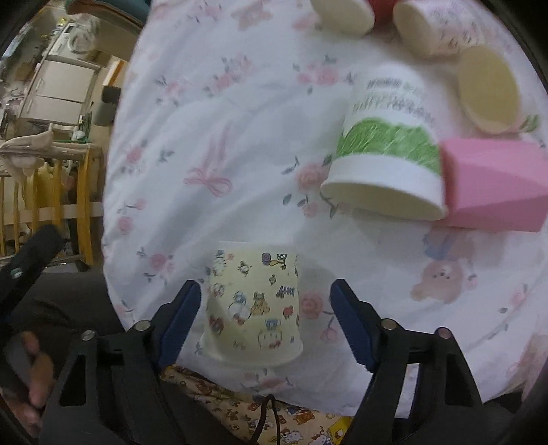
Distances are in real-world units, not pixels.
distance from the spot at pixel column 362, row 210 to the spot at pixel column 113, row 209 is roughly 26 centimeters
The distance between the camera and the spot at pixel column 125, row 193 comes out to 20 centimeters.
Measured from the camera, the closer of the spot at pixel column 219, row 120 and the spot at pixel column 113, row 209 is the spot at pixel column 219, row 120.
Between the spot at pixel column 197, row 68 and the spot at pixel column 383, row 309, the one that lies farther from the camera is the spot at pixel column 197, row 68.
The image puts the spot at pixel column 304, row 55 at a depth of 14 centimeters.
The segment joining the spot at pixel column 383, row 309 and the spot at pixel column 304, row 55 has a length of 21 centimeters.
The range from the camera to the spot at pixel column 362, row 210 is 14 centimeters.
